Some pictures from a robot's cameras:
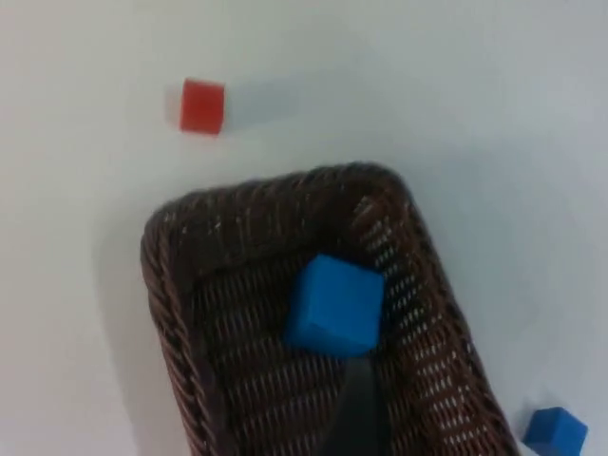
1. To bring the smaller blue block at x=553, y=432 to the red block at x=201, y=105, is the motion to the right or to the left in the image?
left
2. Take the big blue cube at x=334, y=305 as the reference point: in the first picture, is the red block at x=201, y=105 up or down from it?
up
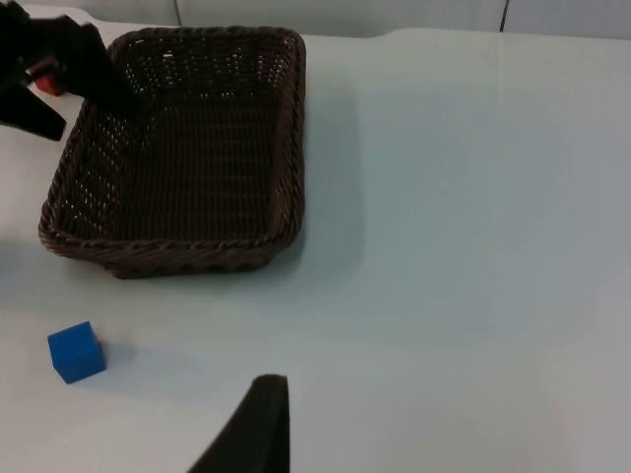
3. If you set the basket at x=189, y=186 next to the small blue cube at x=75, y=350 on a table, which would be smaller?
small blue cube
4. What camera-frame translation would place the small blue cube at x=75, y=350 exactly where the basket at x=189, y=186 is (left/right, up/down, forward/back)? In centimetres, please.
right: 5.1, up: 12.8, forward: 12.9
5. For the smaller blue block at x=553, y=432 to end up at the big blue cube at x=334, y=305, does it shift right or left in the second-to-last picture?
left
